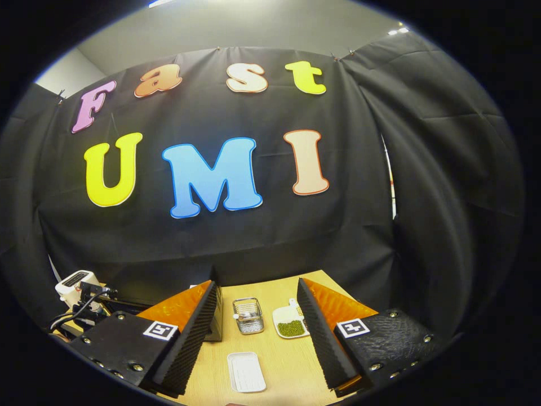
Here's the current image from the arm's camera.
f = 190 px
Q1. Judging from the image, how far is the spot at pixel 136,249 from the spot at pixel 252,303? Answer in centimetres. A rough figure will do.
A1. 50 centimetres

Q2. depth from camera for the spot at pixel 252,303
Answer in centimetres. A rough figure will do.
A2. 46 centimetres

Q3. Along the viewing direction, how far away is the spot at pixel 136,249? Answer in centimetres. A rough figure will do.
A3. 55 centimetres

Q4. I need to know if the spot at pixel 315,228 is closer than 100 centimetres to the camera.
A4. Yes

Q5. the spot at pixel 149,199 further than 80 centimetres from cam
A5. No

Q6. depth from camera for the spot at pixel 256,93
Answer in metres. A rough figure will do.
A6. 0.65 metres

